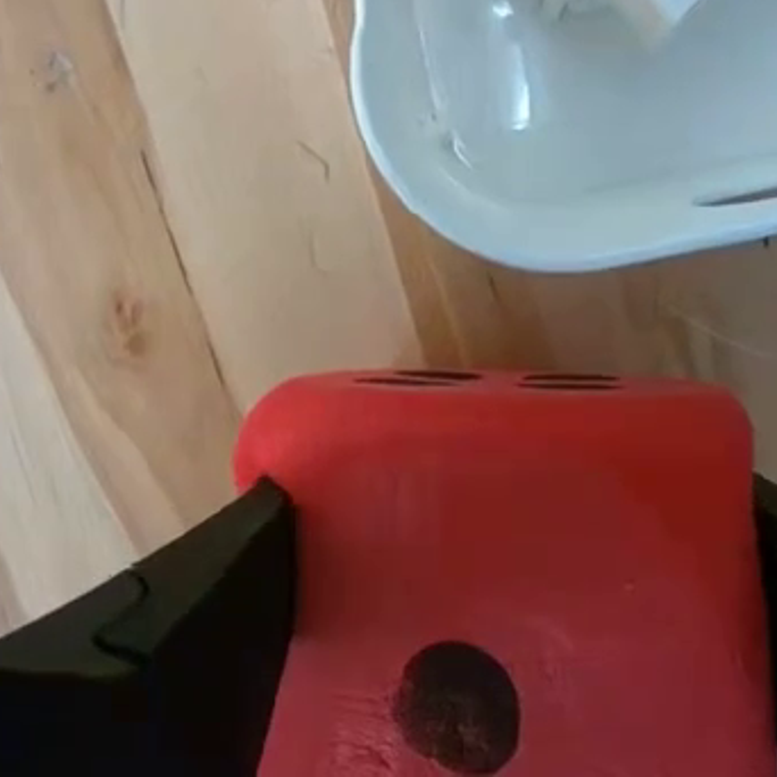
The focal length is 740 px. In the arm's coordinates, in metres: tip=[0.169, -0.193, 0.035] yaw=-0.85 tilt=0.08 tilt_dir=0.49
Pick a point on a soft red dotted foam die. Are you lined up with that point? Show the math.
Soft red dotted foam die: pixel (503, 555)
Going straight down, the gripper lands at: (512, 503)
Offset right in the picture ~ -0.004 m
Offset up in the picture ~ 0.005 m (as if seen from straight overhead; perspective puts the point's pixel below the landing spot)
Picture right, in the arm's axes = (cos(yaw), sin(yaw)) = (cos(-0.85), sin(-0.85)) = (0.660, -0.751)
Picture up, in the arm's axes = (-sin(yaw), cos(yaw)) = (0.751, 0.660)
Move = offset right * picture right + offset up * picture up = -0.004 * (0.660, -0.751) + 0.005 * (0.751, 0.660) = (0.001, 0.006) m
Target = tip + move = (0.169, -0.193) + (0.001, 0.006) = (0.170, -0.187) m
Length of the move = sqrt(0.001**2 + 0.006**2) = 0.006 m
Lined up (within 0.02 m)? 0.006 < 0.02, so yes
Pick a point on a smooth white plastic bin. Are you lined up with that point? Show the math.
Smooth white plastic bin: pixel (709, 117)
Going straight down, the gripper lands at: (512, 503)
Offset right in the picture ~ 0.040 m
Offset up in the picture ~ 0.057 m
Picture right, in the arm's axes = (cos(yaw), sin(yaw)) = (cos(-0.85), sin(-0.85)) = (0.660, -0.751)
Picture up, in the arm's axes = (-sin(yaw), cos(yaw)) = (0.751, 0.660)
Move = offset right * picture right + offset up * picture up = 0.040 * (0.660, -0.751) + 0.057 * (0.751, 0.660) = (0.069, 0.008) m
Target = tip + move = (0.169, -0.193) + (0.069, 0.008) = (0.238, -0.185) m
Length of the move = sqrt(0.069**2 + 0.008**2) = 0.069 m
Lined up (within 0.02 m)? 0.069 >= 0.02, so no
